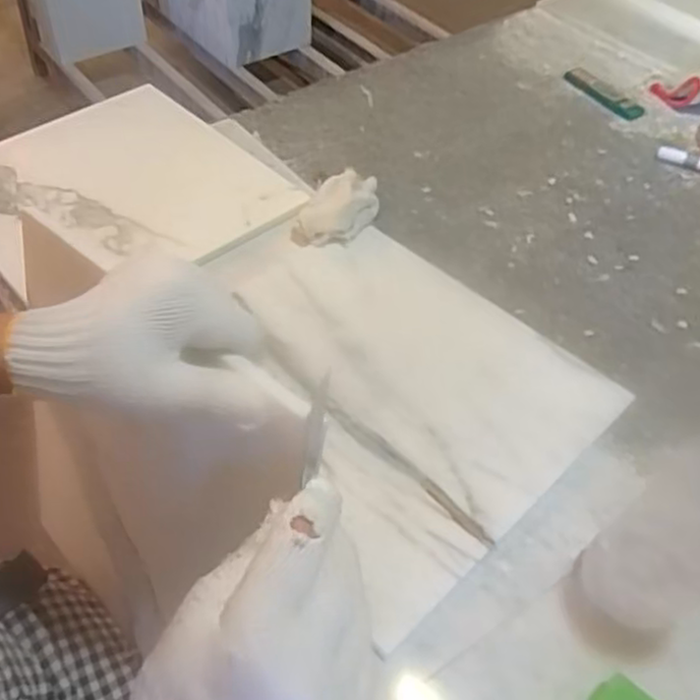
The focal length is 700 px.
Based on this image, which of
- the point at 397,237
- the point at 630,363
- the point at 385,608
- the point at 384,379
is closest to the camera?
the point at 385,608

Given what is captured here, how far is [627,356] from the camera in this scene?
0.66 meters

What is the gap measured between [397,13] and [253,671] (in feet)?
8.30

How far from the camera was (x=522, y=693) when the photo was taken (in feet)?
1.49

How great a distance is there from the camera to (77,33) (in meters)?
2.06

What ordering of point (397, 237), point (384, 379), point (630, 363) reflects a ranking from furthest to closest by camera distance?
point (397, 237) → point (630, 363) → point (384, 379)

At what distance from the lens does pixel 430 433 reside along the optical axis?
55.4 cm

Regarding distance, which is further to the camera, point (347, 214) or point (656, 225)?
point (656, 225)

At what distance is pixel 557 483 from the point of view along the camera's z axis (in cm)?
55.1

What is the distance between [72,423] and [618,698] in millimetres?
396

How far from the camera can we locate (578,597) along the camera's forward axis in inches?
19.54

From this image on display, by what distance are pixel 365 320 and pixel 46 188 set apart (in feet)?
1.20

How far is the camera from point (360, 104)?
34.91 inches

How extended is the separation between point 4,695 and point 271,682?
0.24 m

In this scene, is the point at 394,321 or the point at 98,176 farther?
the point at 98,176

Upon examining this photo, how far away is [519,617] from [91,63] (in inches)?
83.94

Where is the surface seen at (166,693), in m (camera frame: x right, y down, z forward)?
(-0.072, 0.134, 0.263)

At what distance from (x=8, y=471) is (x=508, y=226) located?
1120 mm

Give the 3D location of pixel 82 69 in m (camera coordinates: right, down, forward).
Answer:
(-0.847, -0.888, 2.089)

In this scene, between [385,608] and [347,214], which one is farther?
[347,214]

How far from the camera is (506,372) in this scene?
0.60 metres

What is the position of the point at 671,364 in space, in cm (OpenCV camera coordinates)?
(26.9, 1.2, 66.0)

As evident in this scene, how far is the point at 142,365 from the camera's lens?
1.019 feet
